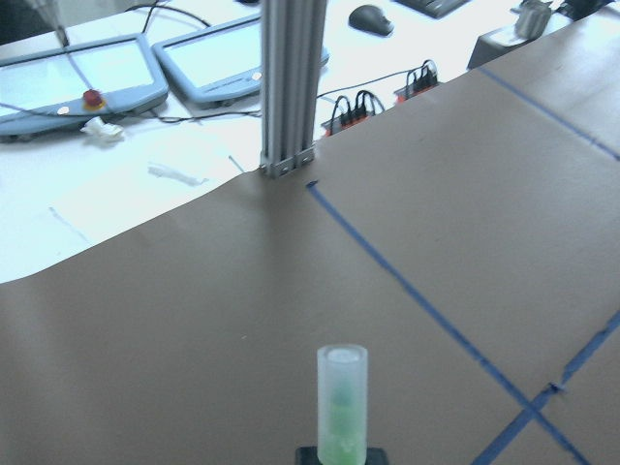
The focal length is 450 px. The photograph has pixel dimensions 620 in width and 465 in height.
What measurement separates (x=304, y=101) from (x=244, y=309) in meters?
0.242

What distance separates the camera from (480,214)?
556 millimetres

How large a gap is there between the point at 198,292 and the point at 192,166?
30.5cm

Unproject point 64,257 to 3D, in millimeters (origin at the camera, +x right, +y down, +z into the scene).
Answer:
(-330, 30, 604)

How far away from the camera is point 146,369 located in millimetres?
409

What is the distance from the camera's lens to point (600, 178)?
2.000ft

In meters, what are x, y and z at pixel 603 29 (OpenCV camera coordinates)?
(0.576, -0.405, 0.880)

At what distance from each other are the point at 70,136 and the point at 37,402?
0.510m

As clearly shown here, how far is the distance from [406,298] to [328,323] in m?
0.088

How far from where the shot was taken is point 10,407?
1.252 ft

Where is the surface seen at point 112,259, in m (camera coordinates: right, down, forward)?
(-0.212, 0.026, 0.482)

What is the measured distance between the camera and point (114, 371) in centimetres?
40.7

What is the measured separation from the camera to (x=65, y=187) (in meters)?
0.682

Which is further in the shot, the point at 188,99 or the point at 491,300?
the point at 188,99

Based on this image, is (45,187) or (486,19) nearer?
(45,187)

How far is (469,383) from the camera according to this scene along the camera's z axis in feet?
1.372

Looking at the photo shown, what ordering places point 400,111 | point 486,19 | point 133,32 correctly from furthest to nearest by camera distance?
point 486,19 → point 133,32 → point 400,111

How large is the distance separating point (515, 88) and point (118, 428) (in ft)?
2.407

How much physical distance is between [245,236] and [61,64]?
591 millimetres

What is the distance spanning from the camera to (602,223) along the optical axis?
558mm

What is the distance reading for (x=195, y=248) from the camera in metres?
0.497

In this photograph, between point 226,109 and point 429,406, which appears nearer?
point 429,406

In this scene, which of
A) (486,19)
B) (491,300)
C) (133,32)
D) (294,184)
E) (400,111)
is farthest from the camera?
(486,19)
